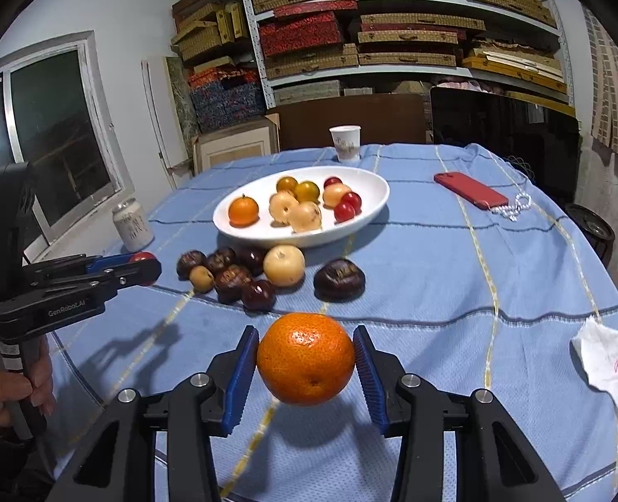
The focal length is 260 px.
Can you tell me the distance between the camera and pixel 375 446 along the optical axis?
11.5cm

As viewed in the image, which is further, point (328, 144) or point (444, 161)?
point (328, 144)

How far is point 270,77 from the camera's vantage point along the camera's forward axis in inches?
48.71

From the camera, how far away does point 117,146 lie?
1069mm

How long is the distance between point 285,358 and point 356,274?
0.142m

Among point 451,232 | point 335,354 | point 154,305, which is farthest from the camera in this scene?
point 451,232

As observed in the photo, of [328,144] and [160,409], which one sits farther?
[328,144]

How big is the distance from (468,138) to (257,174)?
43.30 inches

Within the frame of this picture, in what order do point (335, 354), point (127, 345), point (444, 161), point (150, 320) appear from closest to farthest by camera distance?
point (335, 354) < point (127, 345) < point (150, 320) < point (444, 161)

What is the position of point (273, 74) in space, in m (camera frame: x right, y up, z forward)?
(-0.200, 1.034, 1.222)

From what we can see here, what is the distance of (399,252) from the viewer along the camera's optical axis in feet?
0.893

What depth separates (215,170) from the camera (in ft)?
2.461

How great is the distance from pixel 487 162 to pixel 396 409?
613 mm

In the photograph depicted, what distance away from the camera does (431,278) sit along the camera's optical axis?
229mm

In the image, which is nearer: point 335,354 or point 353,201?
point 335,354

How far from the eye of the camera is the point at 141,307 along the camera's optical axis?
0.868 feet

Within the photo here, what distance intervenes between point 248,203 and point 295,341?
0.282 meters

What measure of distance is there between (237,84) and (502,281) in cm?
188.1

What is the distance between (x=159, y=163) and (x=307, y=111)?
0.978 metres

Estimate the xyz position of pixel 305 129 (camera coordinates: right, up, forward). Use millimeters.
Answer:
(-20, 699, 1349)

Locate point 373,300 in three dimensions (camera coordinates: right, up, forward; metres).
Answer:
(0.058, -0.044, 0.222)

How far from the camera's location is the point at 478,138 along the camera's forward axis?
39.59 inches

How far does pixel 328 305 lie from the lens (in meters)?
0.227
